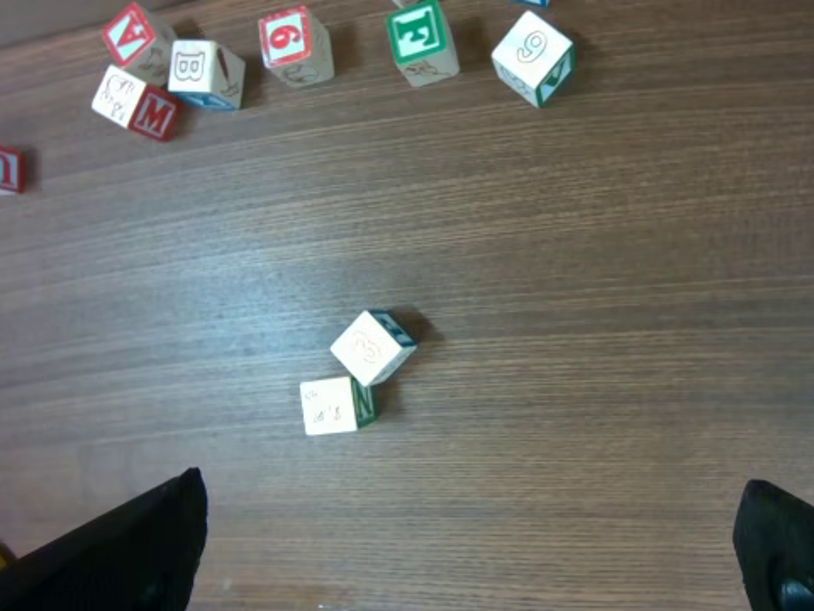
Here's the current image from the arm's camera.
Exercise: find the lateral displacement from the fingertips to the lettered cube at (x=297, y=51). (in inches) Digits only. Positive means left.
3.9
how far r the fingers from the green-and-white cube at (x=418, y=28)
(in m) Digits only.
0.269
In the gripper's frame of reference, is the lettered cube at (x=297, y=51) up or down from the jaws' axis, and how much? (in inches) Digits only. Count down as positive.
-2.9
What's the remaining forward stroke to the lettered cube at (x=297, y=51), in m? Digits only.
0.264
